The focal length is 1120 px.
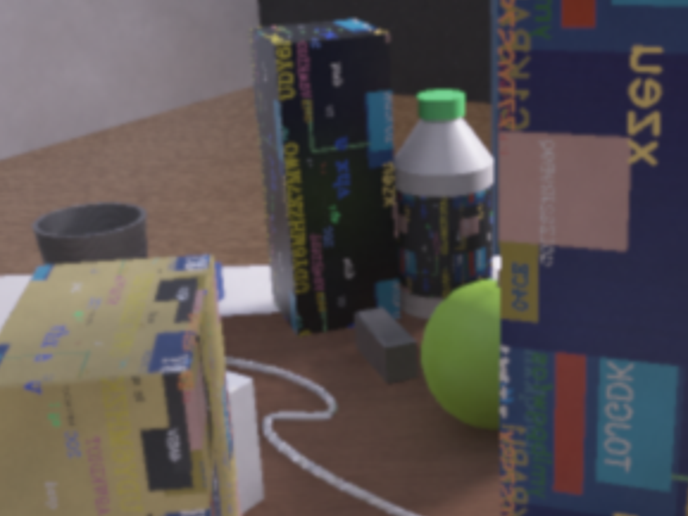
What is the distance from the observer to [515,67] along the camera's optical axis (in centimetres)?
40.2

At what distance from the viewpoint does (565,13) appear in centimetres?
38.9

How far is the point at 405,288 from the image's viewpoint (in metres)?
0.75

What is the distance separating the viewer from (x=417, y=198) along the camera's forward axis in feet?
2.35

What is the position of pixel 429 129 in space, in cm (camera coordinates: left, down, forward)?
(-5.5, -8.2, 71.7)

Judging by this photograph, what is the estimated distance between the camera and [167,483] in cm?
30.3

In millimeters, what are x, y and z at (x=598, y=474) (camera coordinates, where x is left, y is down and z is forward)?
(-103, 88, 444)

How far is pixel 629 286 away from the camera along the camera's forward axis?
16.24 inches

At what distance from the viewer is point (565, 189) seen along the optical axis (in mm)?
410

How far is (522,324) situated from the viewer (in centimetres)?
43.5
